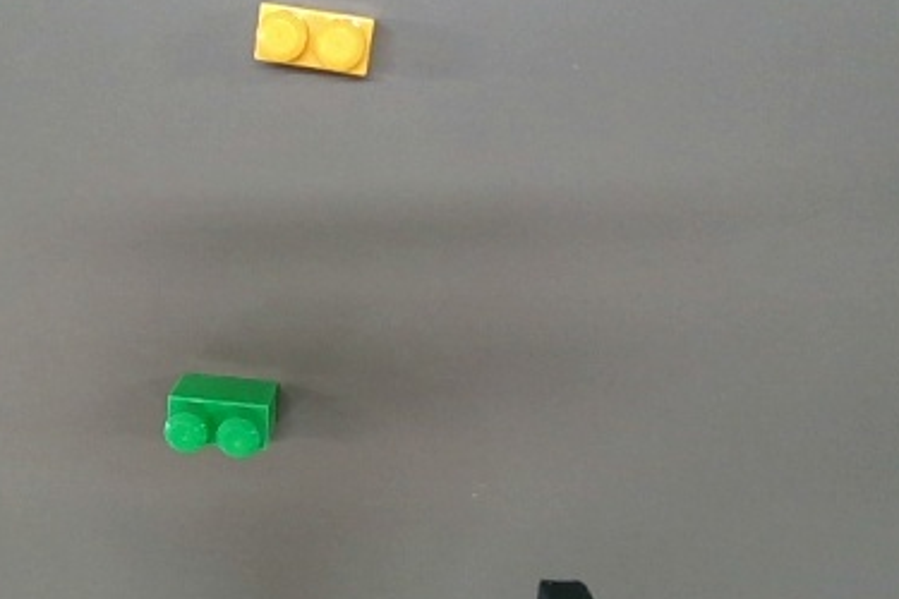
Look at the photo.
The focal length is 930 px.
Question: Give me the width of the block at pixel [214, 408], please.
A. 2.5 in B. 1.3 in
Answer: A. 2.5 in

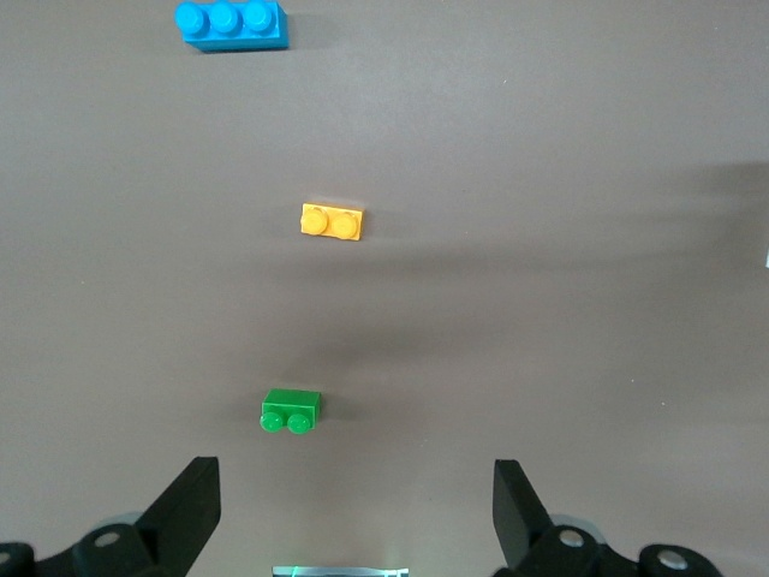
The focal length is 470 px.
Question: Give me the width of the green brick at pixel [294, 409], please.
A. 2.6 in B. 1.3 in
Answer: A. 2.6 in

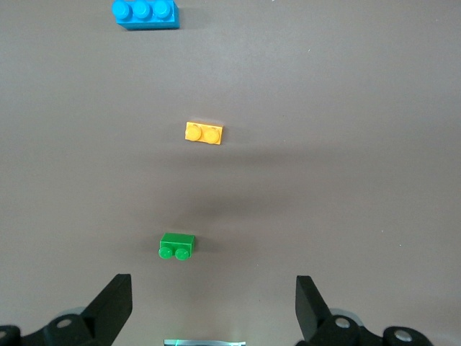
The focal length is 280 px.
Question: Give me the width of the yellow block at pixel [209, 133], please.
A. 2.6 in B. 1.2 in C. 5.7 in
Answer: B. 1.2 in

